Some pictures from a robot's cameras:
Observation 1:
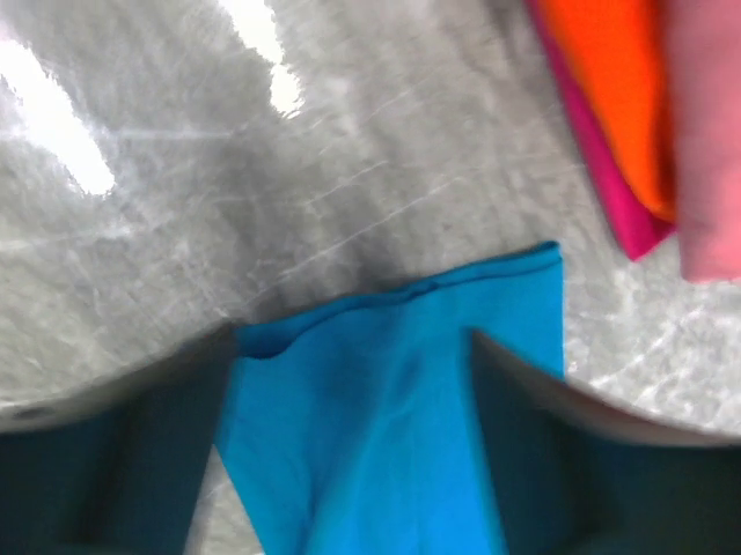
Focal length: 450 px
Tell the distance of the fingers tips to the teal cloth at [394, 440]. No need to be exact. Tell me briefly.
I estimate 121 mm.

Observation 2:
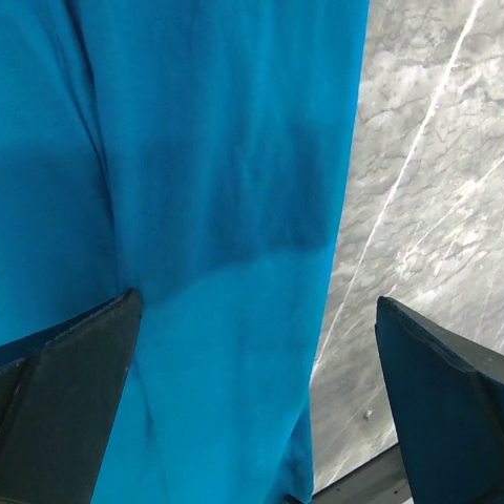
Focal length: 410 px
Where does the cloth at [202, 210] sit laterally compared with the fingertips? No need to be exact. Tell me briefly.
20 mm left.

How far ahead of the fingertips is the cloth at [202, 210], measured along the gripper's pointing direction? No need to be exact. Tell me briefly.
25 mm or so.

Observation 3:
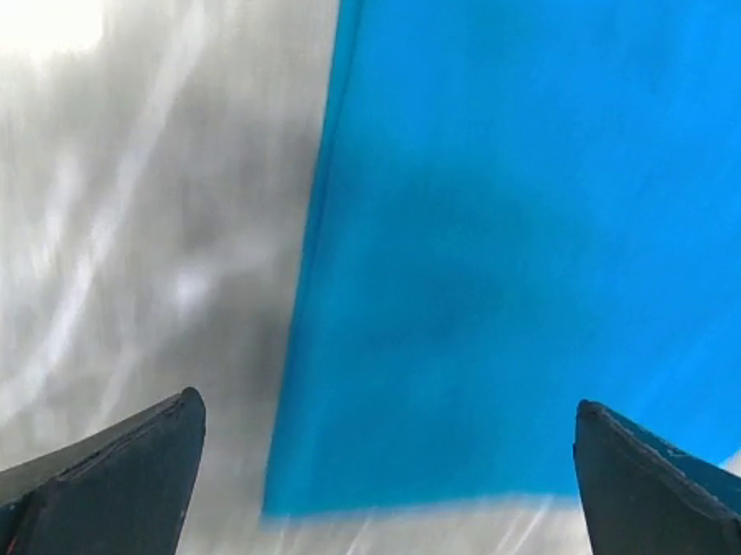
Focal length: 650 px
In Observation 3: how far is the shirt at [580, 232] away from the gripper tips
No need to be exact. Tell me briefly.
Looks like 123 mm.

